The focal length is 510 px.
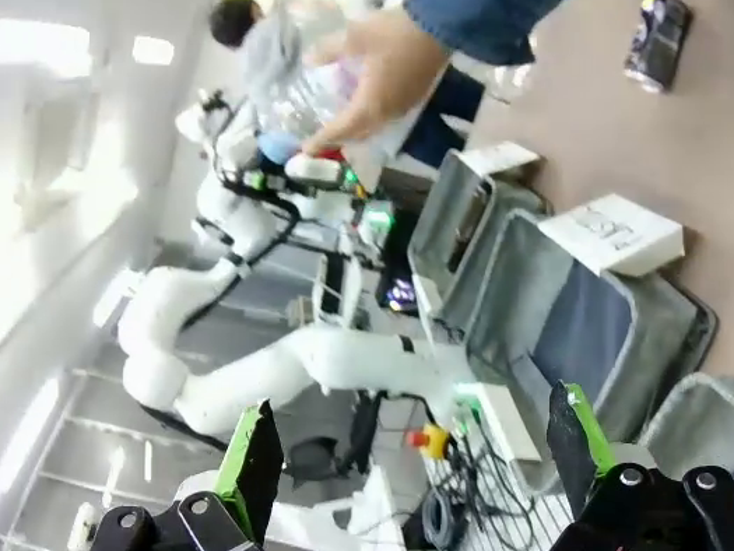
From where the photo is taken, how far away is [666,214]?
46.2cm

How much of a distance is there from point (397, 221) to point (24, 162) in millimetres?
2070

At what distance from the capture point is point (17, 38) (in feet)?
6.29

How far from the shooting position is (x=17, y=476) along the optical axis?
250.4 centimetres

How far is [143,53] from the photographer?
3.60 metres

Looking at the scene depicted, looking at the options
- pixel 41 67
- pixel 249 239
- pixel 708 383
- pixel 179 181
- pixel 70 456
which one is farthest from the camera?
pixel 179 181

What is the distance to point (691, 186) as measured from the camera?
0.43 m

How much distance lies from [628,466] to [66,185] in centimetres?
347.4

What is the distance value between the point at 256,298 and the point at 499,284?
4.79 meters

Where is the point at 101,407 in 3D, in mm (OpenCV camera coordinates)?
(-1996, 970, 3368)

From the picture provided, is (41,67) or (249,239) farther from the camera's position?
(41,67)

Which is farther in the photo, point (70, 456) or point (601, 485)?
point (70, 456)

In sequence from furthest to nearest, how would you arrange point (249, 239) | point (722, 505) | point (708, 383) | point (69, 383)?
1. point (69, 383)
2. point (249, 239)
3. point (708, 383)
4. point (722, 505)

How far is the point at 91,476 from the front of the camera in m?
2.87

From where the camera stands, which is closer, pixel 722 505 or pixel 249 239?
pixel 722 505

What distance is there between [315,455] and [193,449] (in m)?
0.91

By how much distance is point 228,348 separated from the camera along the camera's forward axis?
175.10 inches

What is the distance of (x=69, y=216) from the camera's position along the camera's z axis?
3003mm

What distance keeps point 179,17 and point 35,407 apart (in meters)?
3.56

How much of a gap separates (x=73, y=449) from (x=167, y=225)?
308.1cm

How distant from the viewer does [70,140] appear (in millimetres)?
2793

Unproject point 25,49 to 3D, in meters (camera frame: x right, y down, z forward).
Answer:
(-1.769, -1.167, 2.020)

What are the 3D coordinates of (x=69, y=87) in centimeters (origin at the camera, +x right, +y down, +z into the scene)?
(-182.9, -115.2, 260.0)
